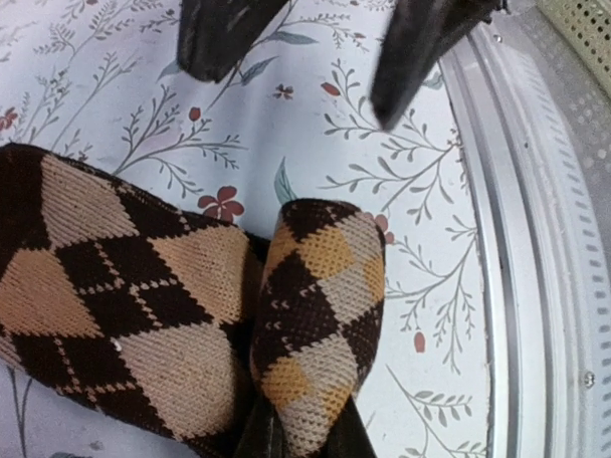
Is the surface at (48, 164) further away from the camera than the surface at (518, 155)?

no

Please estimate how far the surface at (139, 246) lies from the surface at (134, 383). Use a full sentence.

The distance from the surface at (139, 246) to the surface at (134, 383) is 4.2 centimetres.

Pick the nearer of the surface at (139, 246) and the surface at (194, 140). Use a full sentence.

For the surface at (139, 246) versus the surface at (194, 140), closer to the camera is the surface at (139, 246).

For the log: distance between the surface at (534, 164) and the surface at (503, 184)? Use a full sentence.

The distance from the surface at (534, 164) to the surface at (503, 184) is 4.3 centimetres.

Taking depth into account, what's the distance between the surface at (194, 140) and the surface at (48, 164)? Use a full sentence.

The surface at (194, 140) and the surface at (48, 164) are 6.1 centimetres apart.

